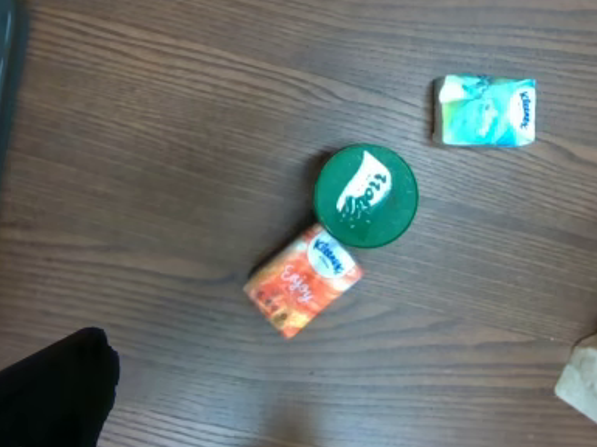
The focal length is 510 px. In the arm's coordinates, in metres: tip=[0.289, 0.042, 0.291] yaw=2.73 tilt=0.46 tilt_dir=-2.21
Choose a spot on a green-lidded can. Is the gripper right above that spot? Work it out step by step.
Green-lidded can: at (366, 196)
Where the gripper would land: (314, 224)
Error right in the image ≈ 0.029 m
Error up in the image ≈ 0.023 m
Image right, in the arm's axes = (cos(yaw), sin(yaw)) = (cos(2.73), sin(2.73)) = (-0.916, 0.400)
Image up, in the arm's axes = (-sin(yaw), cos(yaw)) = (-0.400, -0.916)
Move = error right * image right + error up * image up = 0.029 * (-0.916, 0.400) + 0.023 * (-0.400, -0.916) = (-0.036, -0.009) m
Goal = tip + move = (0.289, 0.042) + (-0.036, -0.009) = (0.253, 0.033) m
Length of the move = sqrt((-0.036)^2 + (-0.009)^2) = 0.037 m
Lined up (within 0.02 m)? 0.037 >= 0.02, so no
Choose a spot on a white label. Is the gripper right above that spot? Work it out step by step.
White label: at (329, 256)
Where the gripper would land: (314, 224)
Error right in the image ≈ 0.011 m
Error up in the image ≈ -0.023 m
Image right, in the arm's axes = (cos(yaw), sin(yaw)) = (cos(2.73), sin(2.73)) = (-0.916, 0.400)
Image up, in the arm's axes = (-sin(yaw), cos(yaw)) = (-0.400, -0.916)
Move = error right * image right + error up * image up = 0.011 * (-0.916, 0.400) + (-0.023) * (-0.400, -0.916) = (-0.001, 0.025) m
Goal = tip + move = (0.289, 0.042) + (-0.001, 0.025) = (0.288, 0.067) m
Length of the move = sqrt((-0.001)^2 + 0.025^2) = 0.025 m
Lined up (within 0.02 m)? 0.025 >= 0.02, so no
